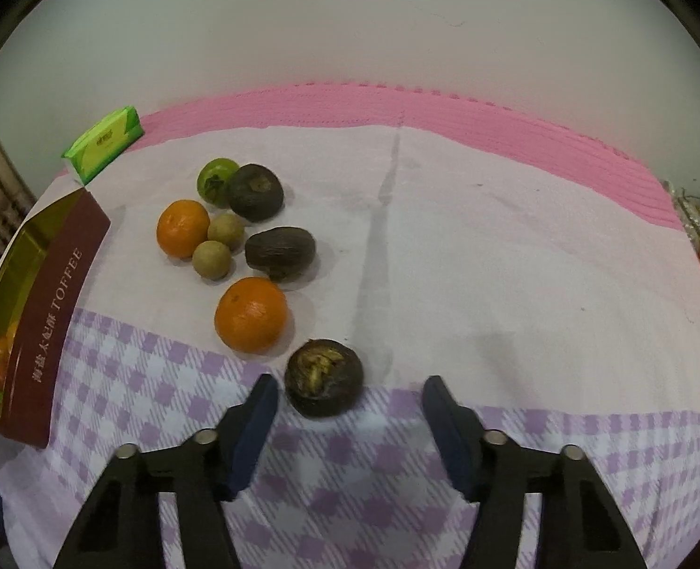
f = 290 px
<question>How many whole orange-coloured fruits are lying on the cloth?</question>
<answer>There are two orange-coloured fruits on the cloth.</answer>
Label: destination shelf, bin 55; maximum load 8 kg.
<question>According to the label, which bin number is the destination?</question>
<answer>Bin 55.</answer>
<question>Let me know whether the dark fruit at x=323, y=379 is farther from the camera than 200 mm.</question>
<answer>No</answer>
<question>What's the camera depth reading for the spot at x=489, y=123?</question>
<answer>287 mm</answer>
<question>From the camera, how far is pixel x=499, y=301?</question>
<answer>155 mm</answer>
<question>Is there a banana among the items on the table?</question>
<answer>No, there is not.</answer>
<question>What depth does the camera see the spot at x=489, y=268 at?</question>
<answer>168 mm</answer>
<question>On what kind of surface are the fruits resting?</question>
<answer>They are resting on a surface covered with a white cloth that has a purple checked section.</answer>
